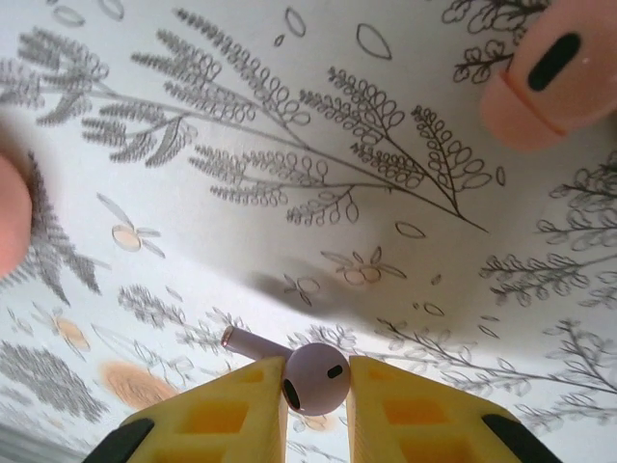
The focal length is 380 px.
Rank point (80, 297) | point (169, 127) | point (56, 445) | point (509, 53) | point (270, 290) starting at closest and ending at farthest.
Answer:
point (509, 53)
point (169, 127)
point (270, 290)
point (80, 297)
point (56, 445)

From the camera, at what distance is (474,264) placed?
0.080 meters

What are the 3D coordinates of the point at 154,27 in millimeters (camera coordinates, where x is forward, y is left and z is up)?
(67, 28, 37)

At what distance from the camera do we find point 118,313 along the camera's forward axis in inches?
5.01

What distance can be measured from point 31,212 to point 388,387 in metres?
0.108

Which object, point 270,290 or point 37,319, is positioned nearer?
point 270,290

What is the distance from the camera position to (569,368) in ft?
0.295

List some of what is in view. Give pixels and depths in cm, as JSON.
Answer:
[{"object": "lilac earbud", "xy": [324, 371], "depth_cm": 8.3}]

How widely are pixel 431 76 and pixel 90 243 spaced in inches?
3.98

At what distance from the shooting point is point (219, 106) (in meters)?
0.073

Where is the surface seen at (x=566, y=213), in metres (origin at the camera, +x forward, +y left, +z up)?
(0.068, -0.047, 0.003)

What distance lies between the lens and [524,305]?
0.270 feet

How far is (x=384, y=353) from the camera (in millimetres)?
104

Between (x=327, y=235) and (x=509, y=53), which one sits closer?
(x=509, y=53)

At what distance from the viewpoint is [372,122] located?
2.66 inches

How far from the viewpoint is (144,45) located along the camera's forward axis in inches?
2.75

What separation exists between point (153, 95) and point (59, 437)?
0.249 meters

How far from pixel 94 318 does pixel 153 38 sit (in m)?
0.105
